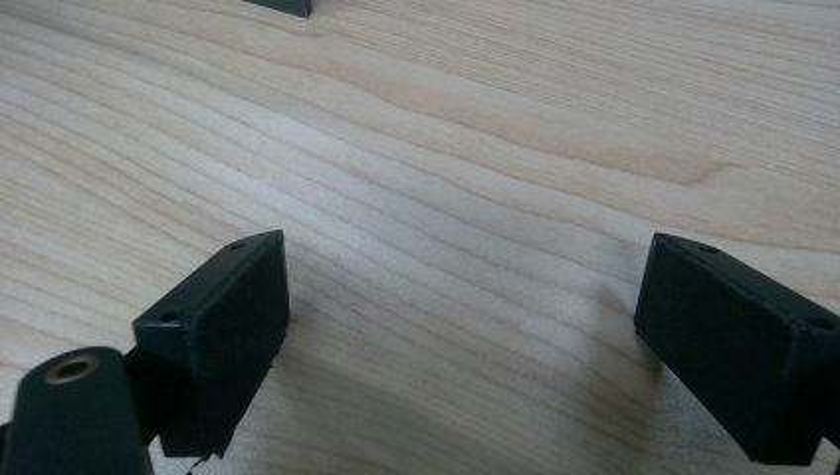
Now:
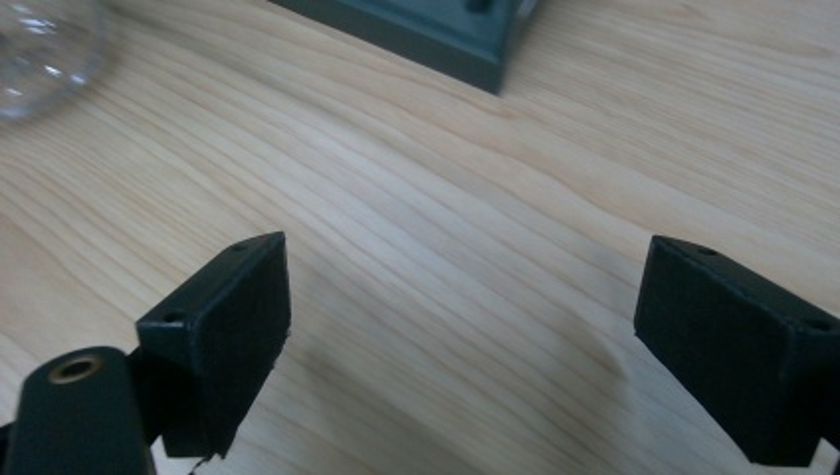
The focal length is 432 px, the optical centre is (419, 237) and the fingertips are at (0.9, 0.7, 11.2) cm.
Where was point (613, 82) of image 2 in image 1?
out of view
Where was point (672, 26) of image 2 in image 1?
out of view
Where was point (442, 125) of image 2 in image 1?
[249, 51]
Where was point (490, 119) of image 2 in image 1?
[297, 40]
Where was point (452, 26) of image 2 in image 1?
out of view
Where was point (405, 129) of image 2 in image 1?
[209, 59]
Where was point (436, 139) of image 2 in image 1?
[242, 65]
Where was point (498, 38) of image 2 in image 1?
out of view
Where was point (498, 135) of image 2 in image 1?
[304, 54]
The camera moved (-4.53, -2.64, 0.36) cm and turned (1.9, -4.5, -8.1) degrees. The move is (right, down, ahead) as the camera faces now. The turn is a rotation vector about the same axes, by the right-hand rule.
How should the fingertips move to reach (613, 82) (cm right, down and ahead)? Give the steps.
In image 1: out of view, so can't triangulate
Estimated depth ≈ 15.7 cm
Right of the camera = (x - centre x) · depth / focal length = (613 - 419) · 15.7 / 432 = 7.1 cm
Down from the camera = (y - centre y) · depth / focal length = (82 - 237) · 15.7 / 432 = -5.6 cm
Offset = (right, down, depth) - fingertips = (7.1, -5.6, 15.7) - (0.9, 0.7, 11.2) = (6.2, -6.3, 4.5) cm
Between the fingers? no
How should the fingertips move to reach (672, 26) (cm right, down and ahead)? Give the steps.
In image 1: out of view, so can't triangulate
Estimated depth ≈ 17.3 cm
Right of the camera ≈ 10.3 cm
Down from the camera ≈ -8.5 cm
Offset = (right, down, depth) - fingertips = (10.3, -8.5, 17.3) - (0.9, 0.7, 11.2) = (9.4, -9.2, 6.1) cm
Between the fingers? no
